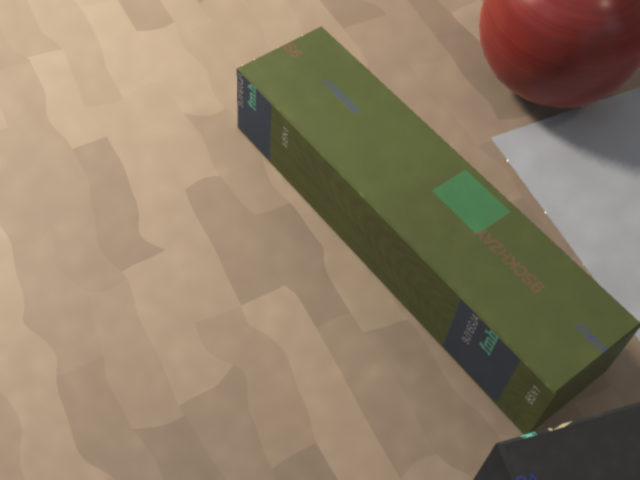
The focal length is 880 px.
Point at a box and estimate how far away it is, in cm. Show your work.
Position in the image: (432, 229)
Edge pixels: (275, 50), (588, 385)
Apparent size = √((588 − 275)² + (385 − 50)²) = 458 px
True size ≈ 17.9 cm
Distance from the camera = focal length × true size ÷ apparent size = 880 × 17.9 ÷ 458 = 34.4 cm
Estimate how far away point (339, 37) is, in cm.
42.5
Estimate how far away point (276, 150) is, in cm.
36.7
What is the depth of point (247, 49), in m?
0.417
